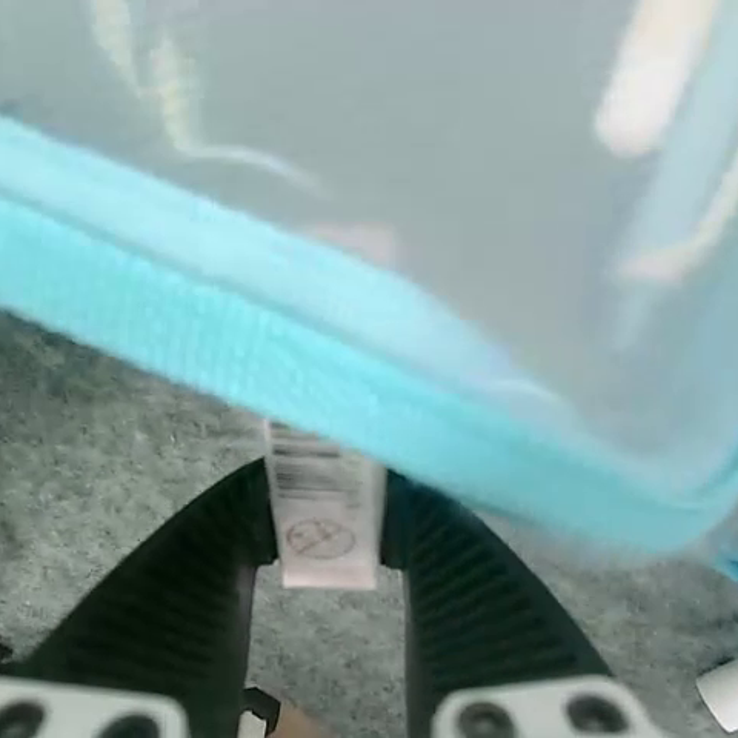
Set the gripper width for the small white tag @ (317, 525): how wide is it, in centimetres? Somewhere near 1.8 centimetres.
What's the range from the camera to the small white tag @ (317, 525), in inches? 4.5 inches.
